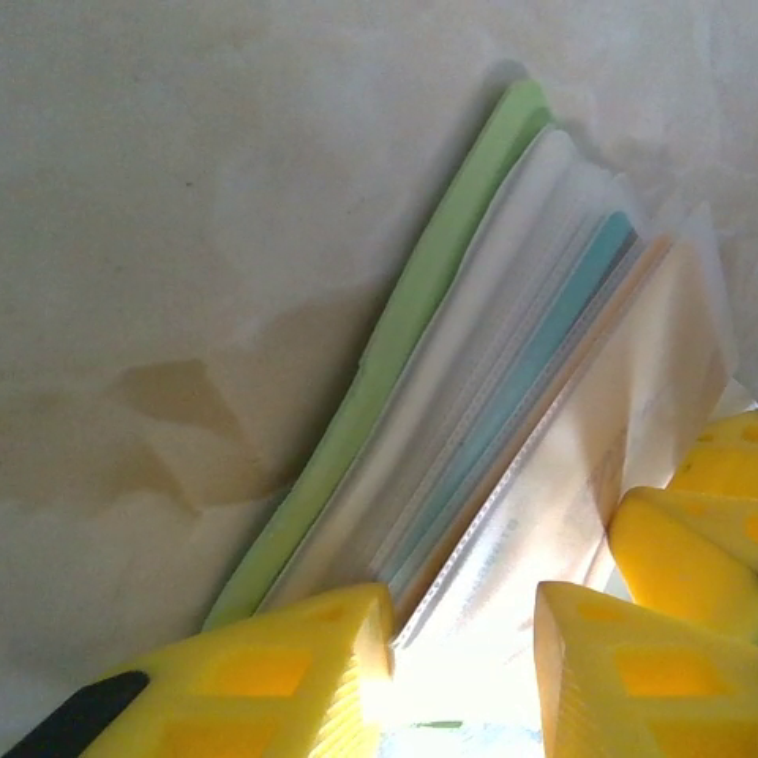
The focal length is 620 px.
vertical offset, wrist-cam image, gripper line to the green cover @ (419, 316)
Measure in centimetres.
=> up 4.3 cm
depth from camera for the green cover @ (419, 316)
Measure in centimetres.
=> ~8.6 cm
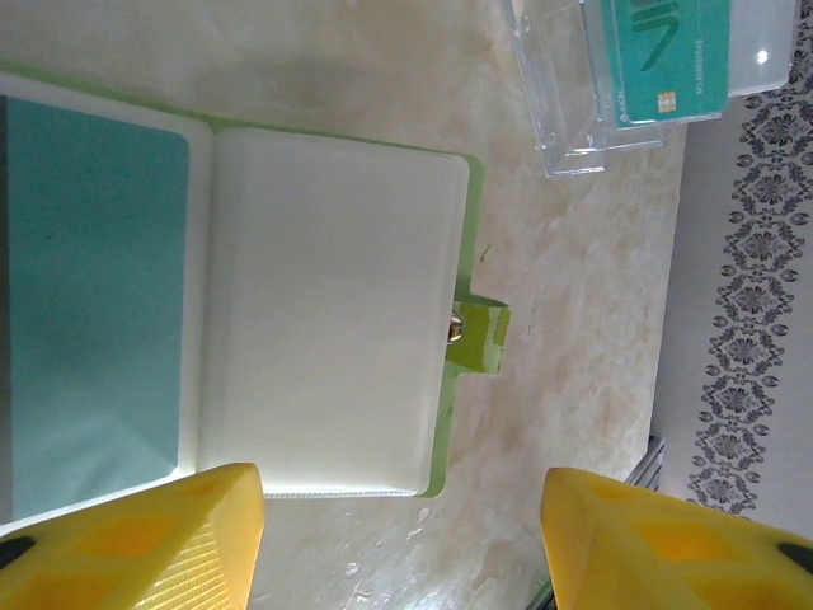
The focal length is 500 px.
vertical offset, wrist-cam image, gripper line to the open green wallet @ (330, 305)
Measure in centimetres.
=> up 1.4 cm
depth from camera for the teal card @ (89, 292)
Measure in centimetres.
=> ~10.8 cm
